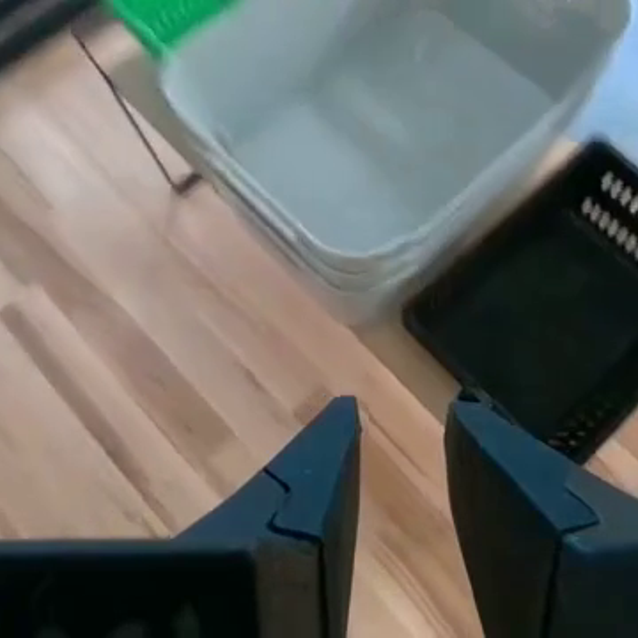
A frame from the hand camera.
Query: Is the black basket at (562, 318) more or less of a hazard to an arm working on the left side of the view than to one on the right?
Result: less
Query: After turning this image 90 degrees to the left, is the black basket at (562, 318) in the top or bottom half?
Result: top
